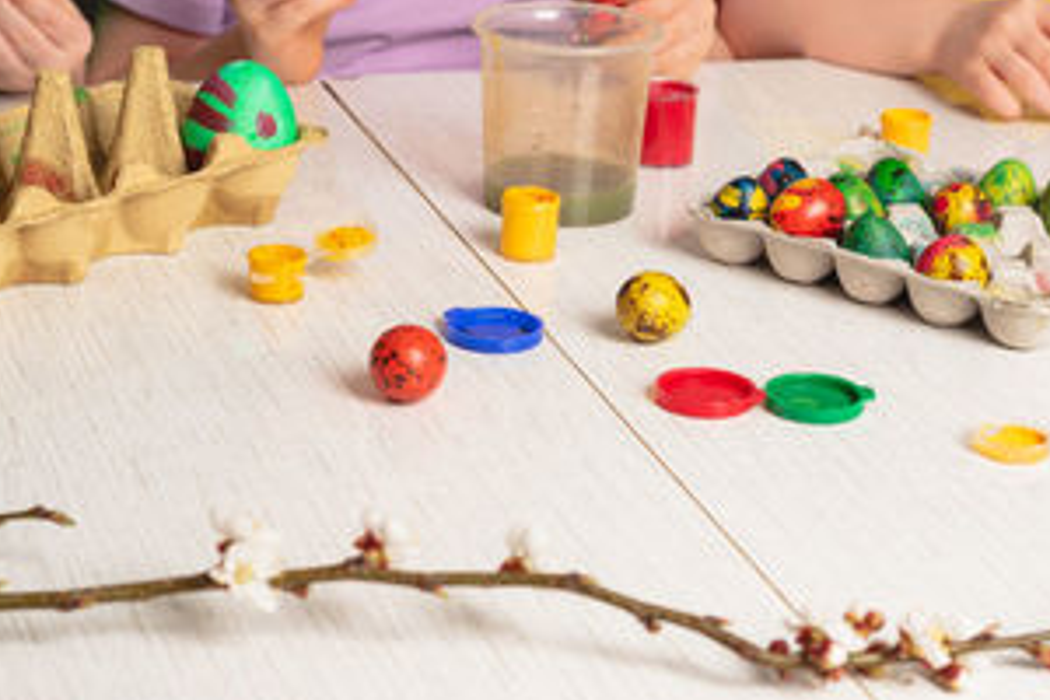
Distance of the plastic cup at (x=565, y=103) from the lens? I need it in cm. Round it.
~111 centimeters
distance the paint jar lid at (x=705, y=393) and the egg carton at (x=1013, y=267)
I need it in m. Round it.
~0.14 meters
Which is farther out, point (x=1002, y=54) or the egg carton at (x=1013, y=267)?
point (x=1002, y=54)
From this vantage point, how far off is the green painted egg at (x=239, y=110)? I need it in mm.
~1073 millimeters
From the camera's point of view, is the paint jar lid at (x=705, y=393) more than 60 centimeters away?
yes
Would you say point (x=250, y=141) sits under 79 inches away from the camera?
yes
